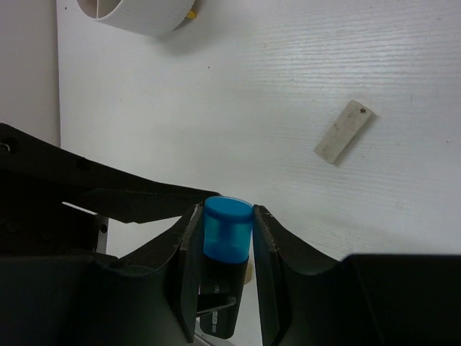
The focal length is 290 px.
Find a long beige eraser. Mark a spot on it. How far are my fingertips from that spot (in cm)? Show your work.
Where the fingertips would meet: at (228, 211), depth ≈ 14.9 cm
Long beige eraser: at (356, 114), depth ≈ 22.7 cm
Forward = object depth − fingertip depth = 22.7 − 14.9 = 7.8 cm
Right of the fingertips ≈ 10.3 cm
Down from the fingertips ≈ -6.6 cm
Total distance = √(forward² + right² + down²) = √(7.8² + 10.3² + (-6.6)²) = 14.5 cm
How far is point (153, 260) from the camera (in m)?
0.077
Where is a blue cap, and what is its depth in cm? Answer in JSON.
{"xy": [227, 219], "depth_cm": 13.8}
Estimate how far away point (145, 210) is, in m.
0.176
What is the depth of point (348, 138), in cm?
23.2
